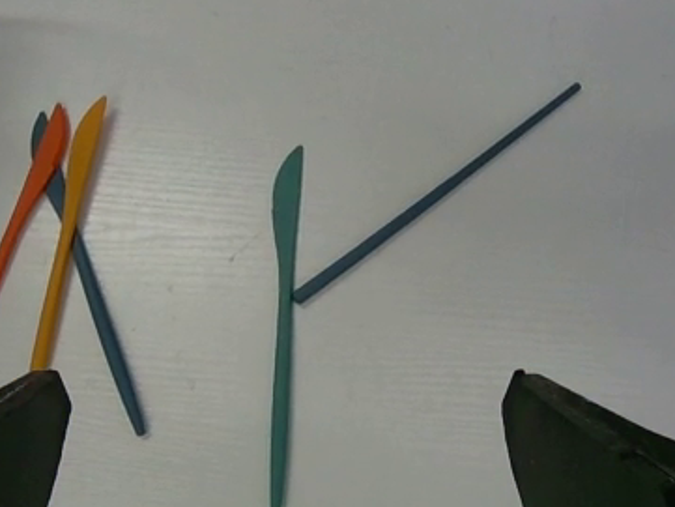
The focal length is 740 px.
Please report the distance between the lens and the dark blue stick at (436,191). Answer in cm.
38.6 cm.

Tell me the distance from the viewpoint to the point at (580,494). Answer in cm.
11.1 cm.

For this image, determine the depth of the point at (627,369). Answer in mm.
366 mm.

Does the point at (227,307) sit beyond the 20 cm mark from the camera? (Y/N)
Y.

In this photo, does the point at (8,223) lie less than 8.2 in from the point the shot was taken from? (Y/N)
N.

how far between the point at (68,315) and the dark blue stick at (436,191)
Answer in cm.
20.2 cm.

